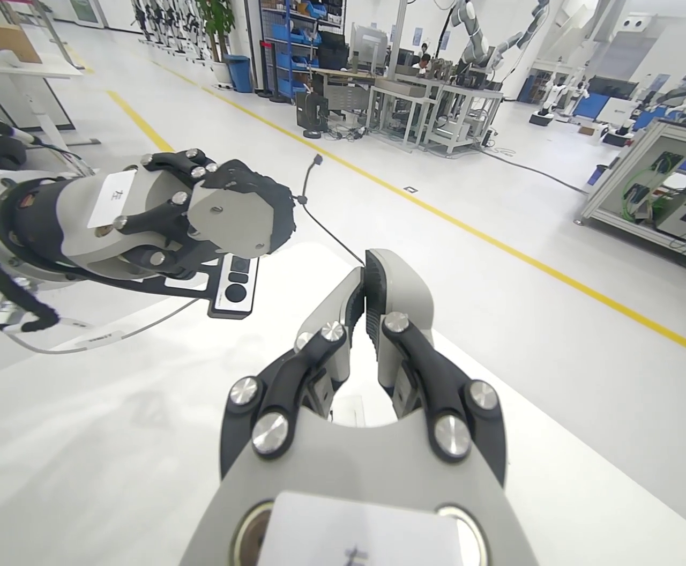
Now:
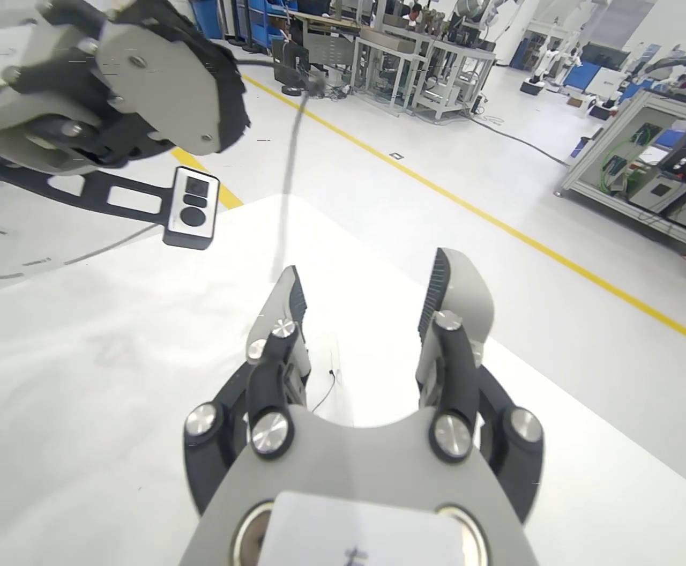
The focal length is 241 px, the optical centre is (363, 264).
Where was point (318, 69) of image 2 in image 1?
[336, 114]
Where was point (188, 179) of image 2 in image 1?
[233, 258]
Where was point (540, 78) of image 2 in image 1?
[549, 110]
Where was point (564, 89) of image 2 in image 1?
[574, 119]
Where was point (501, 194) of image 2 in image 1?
[518, 224]
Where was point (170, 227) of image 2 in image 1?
[216, 305]
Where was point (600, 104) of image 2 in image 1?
[613, 131]
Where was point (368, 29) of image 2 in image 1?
[382, 79]
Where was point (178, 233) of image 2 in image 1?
[222, 310]
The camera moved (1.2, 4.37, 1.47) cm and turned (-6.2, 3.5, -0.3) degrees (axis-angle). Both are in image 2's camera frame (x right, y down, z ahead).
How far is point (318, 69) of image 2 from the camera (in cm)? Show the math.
Same point in image 1: (336, 114)
Lens distortion: small
With the camera's turn undone = (336, 114) rotated by (6.2, -3.5, 0.3) degrees = (319, 73)
Parallax in y = 73 - 69 = 4 px, too small to triangulate
Estimated depth ≈ 357.0 cm
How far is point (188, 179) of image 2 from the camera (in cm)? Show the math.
Same point in image 1: (233, 258)
Lens distortion: small
With the camera's turn undone = (233, 258) rotated by (6.2, -3.5, 0.3) degrees = (212, 230)
Parallax in y = 230 - 179 = 51 px
Pixels from centre = 230 - 264 = -34 px
Depth = (focal length × move down - pixels from centre × move ahead) / parallax = (241 × 4.37 - (-34) × 1.47) / 51 = (1053.17 - (-49.98)) / 51 = 1103.15 / 51 = 21.6 cm
